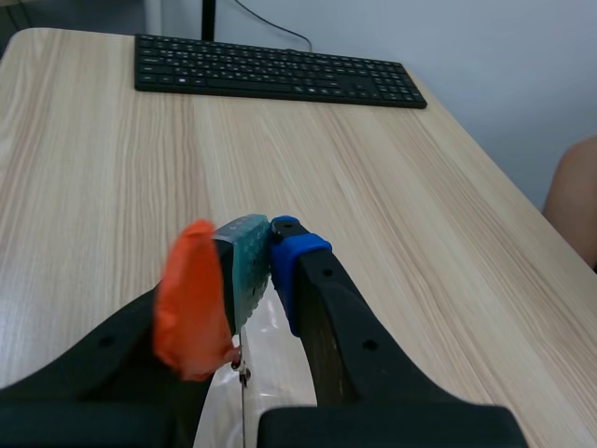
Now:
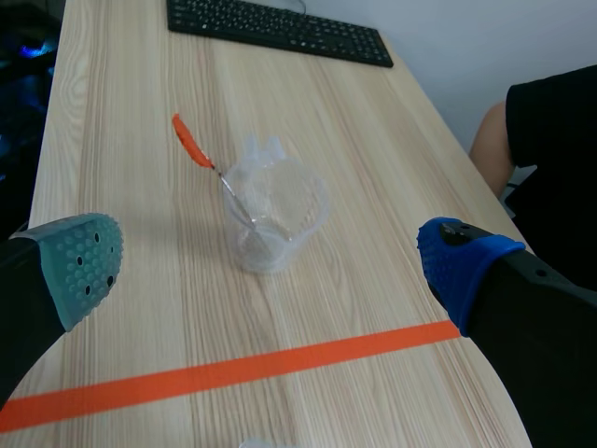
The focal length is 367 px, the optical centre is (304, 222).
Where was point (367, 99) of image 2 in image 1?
[401, 154]
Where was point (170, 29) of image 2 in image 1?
[137, 88]
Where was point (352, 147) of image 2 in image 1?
[391, 231]
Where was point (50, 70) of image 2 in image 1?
hidden
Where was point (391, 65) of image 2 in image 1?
[424, 106]
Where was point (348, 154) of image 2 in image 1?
[387, 242]
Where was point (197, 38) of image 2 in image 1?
[173, 97]
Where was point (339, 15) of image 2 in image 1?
[351, 51]
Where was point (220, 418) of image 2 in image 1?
out of view
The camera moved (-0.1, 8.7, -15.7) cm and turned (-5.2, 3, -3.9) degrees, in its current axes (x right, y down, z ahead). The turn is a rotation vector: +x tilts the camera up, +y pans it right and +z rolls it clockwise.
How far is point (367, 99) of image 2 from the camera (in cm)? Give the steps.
In image 1: (401, 154)
Lens distortion: small
With the camera's turn undone = (401, 154) rotated by (5.2, -3, 3.9) degrees = (388, 126)
Shift in y = 126 - 99 = 27 px
Pixels from centre = 126 - 222 = -96 px
Depth = (focal length * move down - pixels from centre * move ahead) / shift = (367 * 8.7 - (-96) * (-15.7)) / 27 = (3192.9 - 1507.2) / 27 = 1685.7 / 27 = 62.4 cm
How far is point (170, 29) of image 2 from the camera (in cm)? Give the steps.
In image 1: (137, 88)
Lens distortion: small
With the camera's turn undone = (137, 88) rotated by (5.2, -3, 3.9) degrees = (117, 32)
Shift in x = 117 - 170 = -53 px
Pixels from centre = 117 - 304 = -187 px
Depth = (focal length * move right - pixels from centre * move ahead) / shift = (367 * (-0.1) - (-187) * (-15.7)) / (-53) = (-36.7 - 2935.9) / (-53) = -2972.6 / (-53) = 56.1 cm
